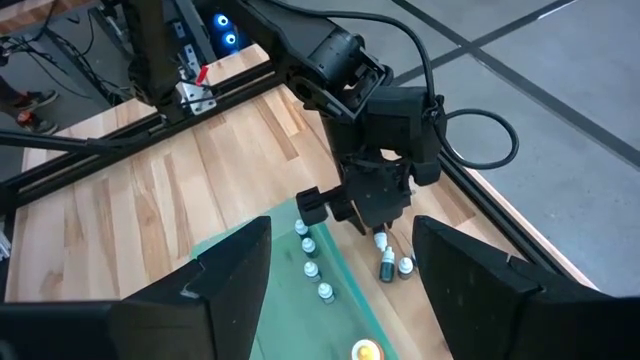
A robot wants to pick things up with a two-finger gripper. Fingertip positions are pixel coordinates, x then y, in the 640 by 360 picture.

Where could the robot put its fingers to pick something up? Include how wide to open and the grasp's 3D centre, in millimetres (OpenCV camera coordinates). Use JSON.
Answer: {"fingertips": [[316, 304], [340, 288]], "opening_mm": 38, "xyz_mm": [14, 158, 432]}

